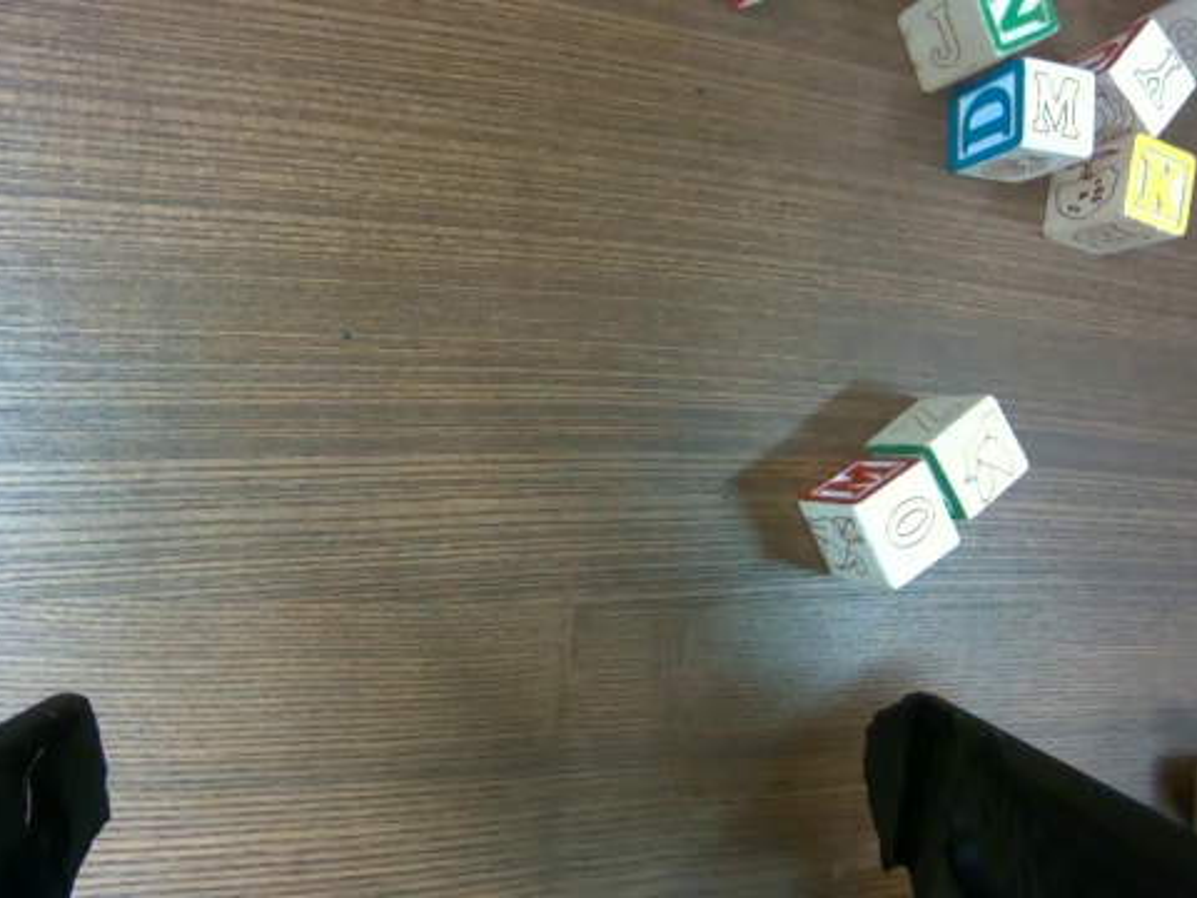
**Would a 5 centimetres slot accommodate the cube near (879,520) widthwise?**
yes

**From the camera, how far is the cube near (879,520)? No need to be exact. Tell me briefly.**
About 24 centimetres from the camera.

